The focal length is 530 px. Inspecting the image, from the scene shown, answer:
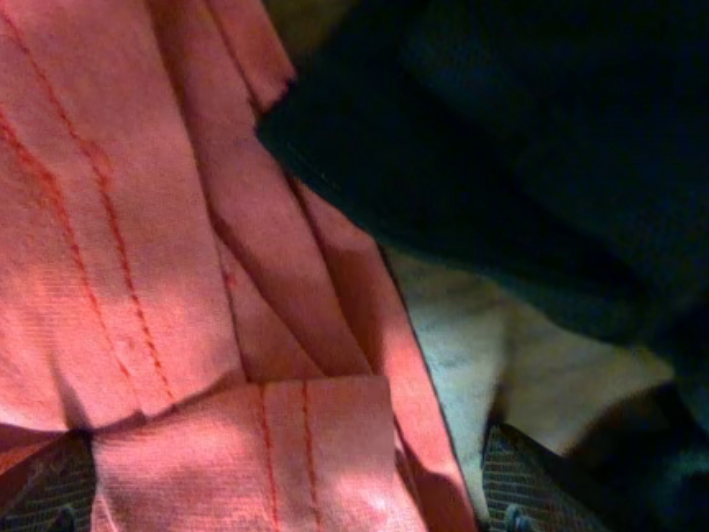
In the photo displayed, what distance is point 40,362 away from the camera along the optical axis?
7.8cm

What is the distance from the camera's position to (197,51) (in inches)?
2.67

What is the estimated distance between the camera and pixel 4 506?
0.06m

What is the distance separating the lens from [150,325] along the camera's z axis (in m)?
0.08

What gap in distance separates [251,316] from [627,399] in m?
0.07

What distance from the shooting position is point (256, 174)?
0.07 meters

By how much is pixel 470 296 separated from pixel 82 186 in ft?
0.20

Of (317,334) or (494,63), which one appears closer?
(494,63)

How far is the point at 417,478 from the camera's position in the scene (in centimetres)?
9.8

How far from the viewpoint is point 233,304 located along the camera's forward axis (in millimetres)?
80

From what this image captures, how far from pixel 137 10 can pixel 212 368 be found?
5.1cm

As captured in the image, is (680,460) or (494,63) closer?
(494,63)

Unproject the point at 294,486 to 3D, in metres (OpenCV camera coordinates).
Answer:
(-0.010, 0.036, 0.085)

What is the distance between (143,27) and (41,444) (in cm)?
6.7

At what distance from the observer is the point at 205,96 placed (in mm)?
70

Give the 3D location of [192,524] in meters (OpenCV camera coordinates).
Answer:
(-0.027, 0.043, 0.085)

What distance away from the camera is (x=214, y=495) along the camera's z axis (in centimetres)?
8.4

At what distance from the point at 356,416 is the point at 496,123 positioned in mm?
48

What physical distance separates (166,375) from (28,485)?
0.02m

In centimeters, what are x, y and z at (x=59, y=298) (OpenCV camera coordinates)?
(-4.5, 0.5, 7.5)

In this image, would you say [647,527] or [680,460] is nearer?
[647,527]
